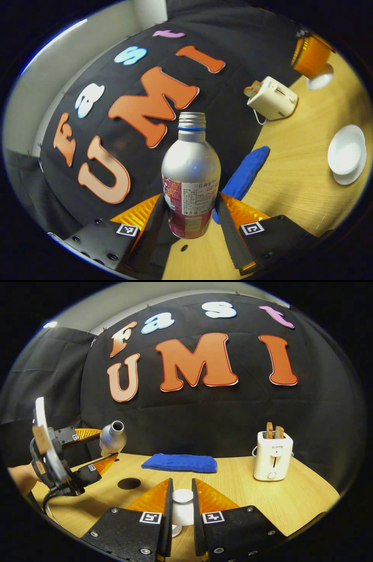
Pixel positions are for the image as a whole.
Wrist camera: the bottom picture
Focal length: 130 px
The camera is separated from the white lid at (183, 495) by 106 millimeters.
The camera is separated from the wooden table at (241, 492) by 269 millimeters.
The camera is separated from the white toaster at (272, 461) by 260 millimeters.
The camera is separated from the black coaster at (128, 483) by 360 millimeters.
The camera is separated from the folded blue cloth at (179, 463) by 485 millimeters.
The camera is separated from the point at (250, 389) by 422 millimeters.
